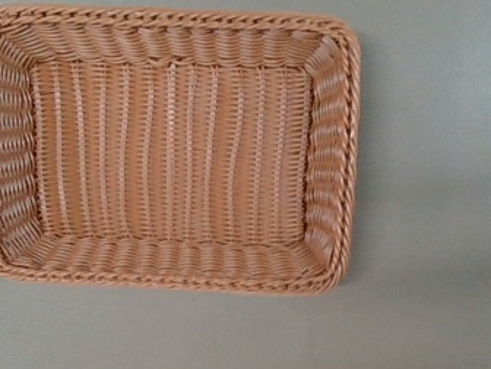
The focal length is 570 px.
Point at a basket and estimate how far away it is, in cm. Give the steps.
Pixel: (158, 147)
Edges: (156, 286), (166, 10)
Size in pixels = sqrt((166 - 156)^2 + (286 - 10)^2) = 276 px
Real size ≈ 24.9 cm
Depth = focal length * real size / size in pixels = 570 * 24.9 / 276 = 51.4 cm
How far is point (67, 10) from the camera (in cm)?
49.5
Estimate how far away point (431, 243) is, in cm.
57.7
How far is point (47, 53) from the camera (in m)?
0.55
